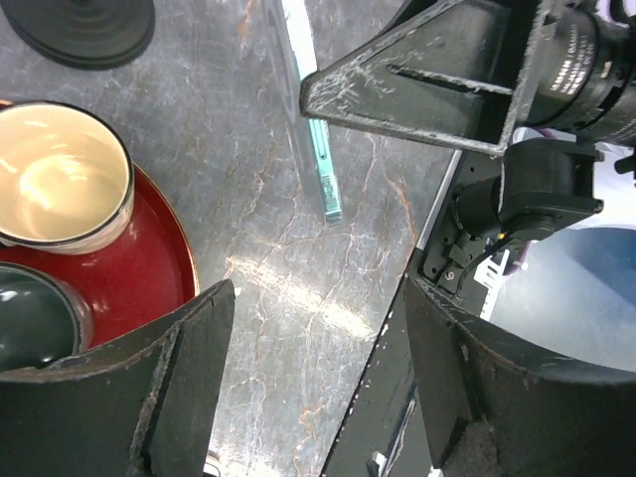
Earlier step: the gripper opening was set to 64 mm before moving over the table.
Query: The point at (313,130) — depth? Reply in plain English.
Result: In this image, the depth of the point at (313,130) is roughly 6.6in.
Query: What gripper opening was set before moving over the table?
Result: 64 mm
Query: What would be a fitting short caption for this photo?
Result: Robot grippers over a cluttered tabletop
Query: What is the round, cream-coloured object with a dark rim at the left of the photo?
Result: It is a cup with a cream interior.
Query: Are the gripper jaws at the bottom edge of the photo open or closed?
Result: Open
